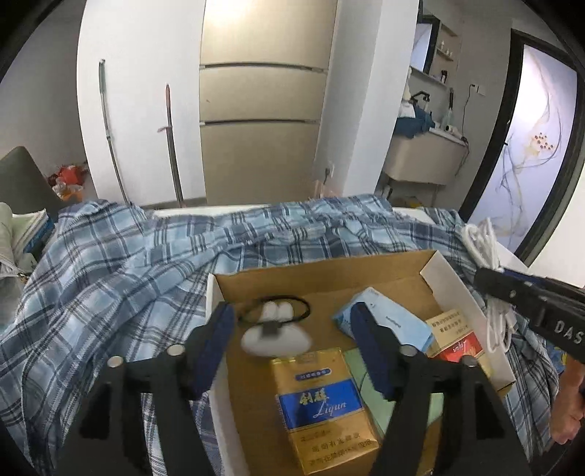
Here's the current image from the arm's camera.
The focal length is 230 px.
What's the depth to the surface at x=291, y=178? Somewhere near 106.5 centimetres.
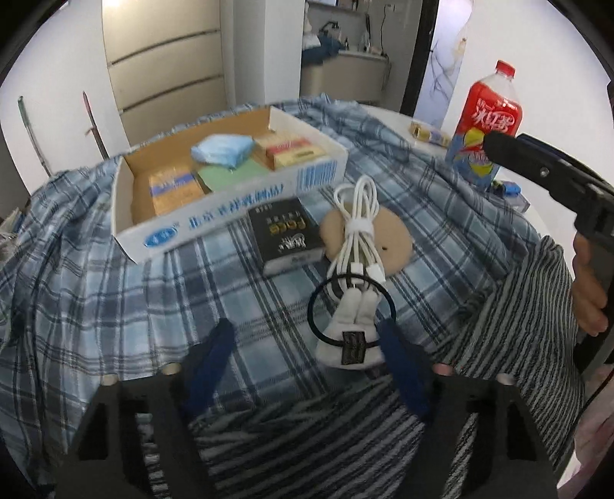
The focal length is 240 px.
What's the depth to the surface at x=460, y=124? Somewhere near 25.4 centimetres.
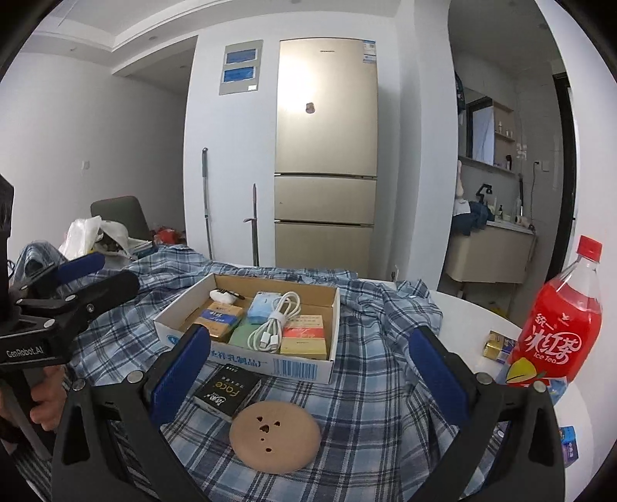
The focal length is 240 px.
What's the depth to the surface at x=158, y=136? Somewhere near 259.0 centimetres.
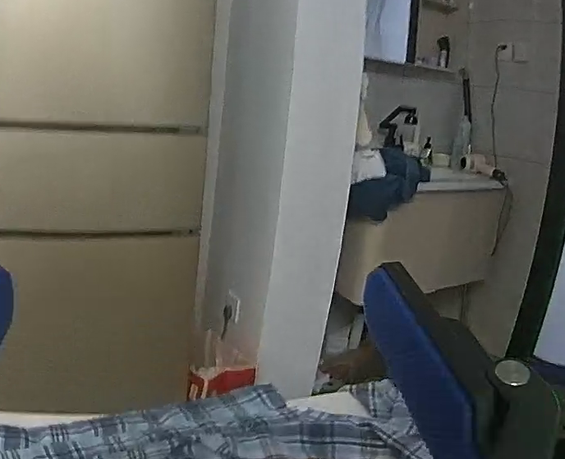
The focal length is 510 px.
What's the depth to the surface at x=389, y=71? Somewhere near 202.3 centimetres.
